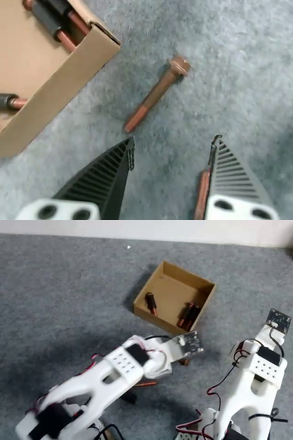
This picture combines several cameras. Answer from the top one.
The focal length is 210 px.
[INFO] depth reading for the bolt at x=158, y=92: 6.5 inches
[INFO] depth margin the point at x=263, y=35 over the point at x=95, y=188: 2.6 inches
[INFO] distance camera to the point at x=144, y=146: 6.9 inches
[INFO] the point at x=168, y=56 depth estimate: 6.7 inches
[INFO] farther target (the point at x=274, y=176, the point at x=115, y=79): the point at x=115, y=79
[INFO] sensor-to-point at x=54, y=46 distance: 7.7 inches
